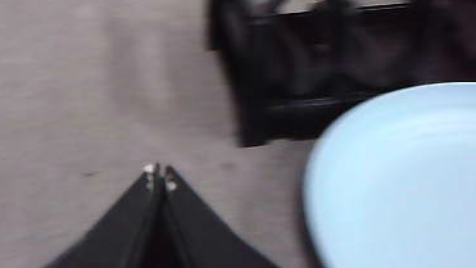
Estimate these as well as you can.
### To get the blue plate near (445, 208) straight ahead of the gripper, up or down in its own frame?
down

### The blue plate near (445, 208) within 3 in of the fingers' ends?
no

